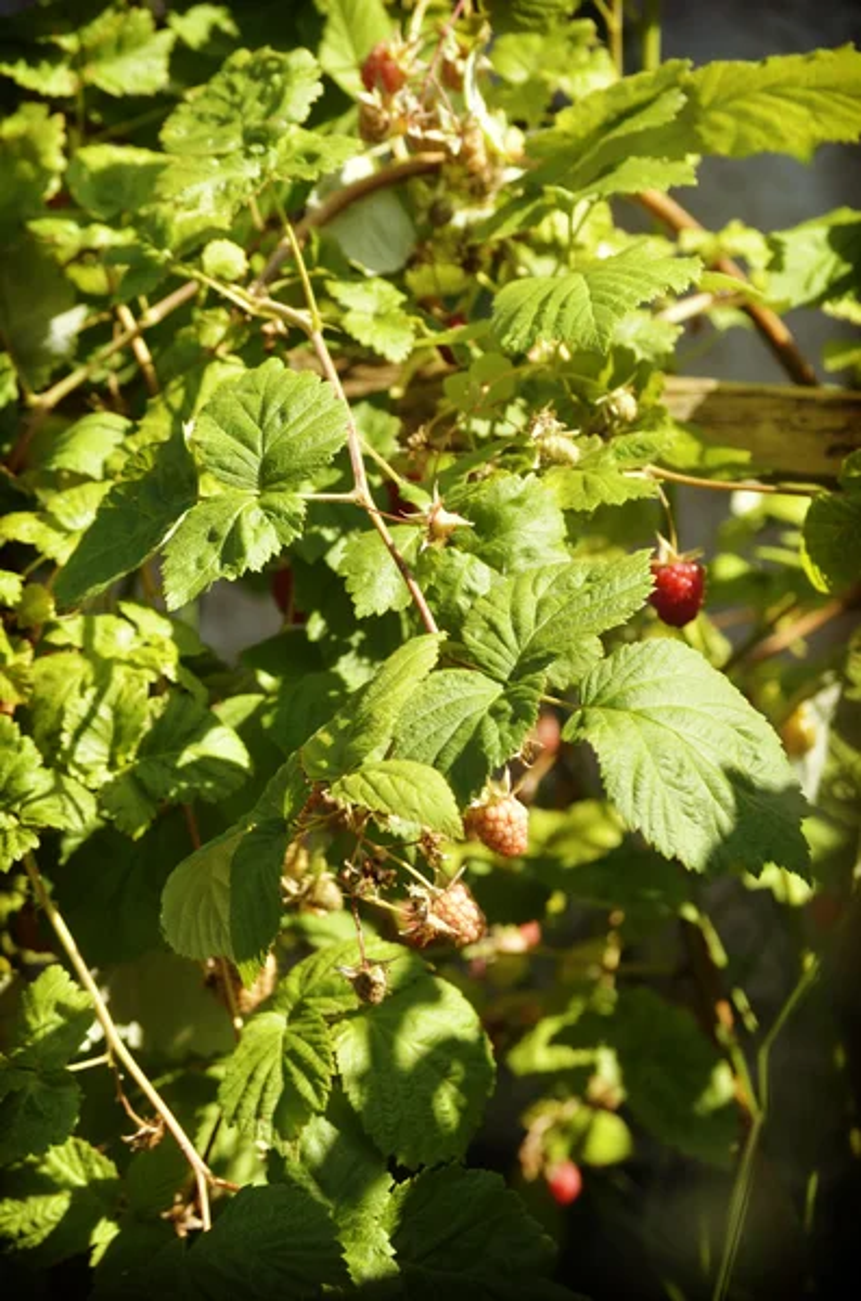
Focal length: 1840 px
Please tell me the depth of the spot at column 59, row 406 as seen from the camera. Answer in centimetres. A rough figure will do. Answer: Around 60cm.
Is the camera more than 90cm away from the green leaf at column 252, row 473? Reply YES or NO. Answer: NO.
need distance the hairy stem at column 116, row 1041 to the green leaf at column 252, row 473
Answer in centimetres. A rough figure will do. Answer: Around 16cm.
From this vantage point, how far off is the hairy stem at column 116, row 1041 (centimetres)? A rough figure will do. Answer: Around 49cm.
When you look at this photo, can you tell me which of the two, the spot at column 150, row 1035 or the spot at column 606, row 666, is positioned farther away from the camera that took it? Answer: The spot at column 150, row 1035.
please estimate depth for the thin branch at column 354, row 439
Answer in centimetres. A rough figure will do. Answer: Around 47cm.
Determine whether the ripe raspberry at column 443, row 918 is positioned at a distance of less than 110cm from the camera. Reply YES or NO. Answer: YES.
